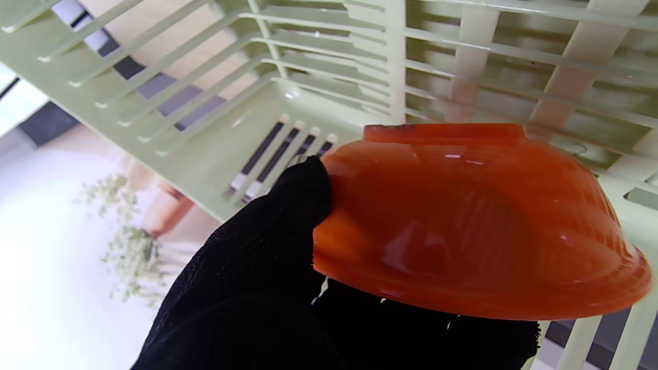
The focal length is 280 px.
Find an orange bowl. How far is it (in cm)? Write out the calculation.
Location: (469, 230)
Edge pixels: (481, 316), (485, 124)
Apparent span = √((485 - 481)² + (316 - 124)²) = 192 px
Real span ≈ 6.6 cm
Depth = focal length · real span / apparent span = 280 · 6.6 / 192 = 9.6 cm
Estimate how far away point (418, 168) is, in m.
0.10
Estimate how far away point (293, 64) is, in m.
0.24
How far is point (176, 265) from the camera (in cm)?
47.4
